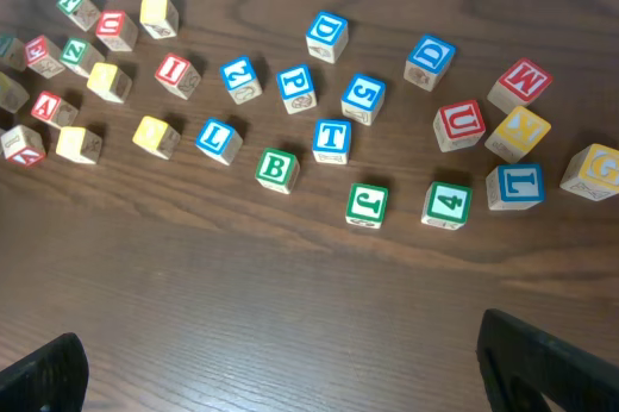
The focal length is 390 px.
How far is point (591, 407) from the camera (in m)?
0.06
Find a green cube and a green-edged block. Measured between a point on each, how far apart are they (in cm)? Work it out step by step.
Green cube: at (366, 206), depth ≈ 31.9 cm
Green-edged block: at (276, 168), depth ≈ 34.3 cm
Difference in the image plane ≈ 8.1 cm
Depth difference = 34.3 − 31.9 = 2.4 cm
Distance = √(difference in the image plane² + depth difference²) = √(8.1² + 2.4²) = 8.4 cm
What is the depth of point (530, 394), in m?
0.08
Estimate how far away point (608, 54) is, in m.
0.33
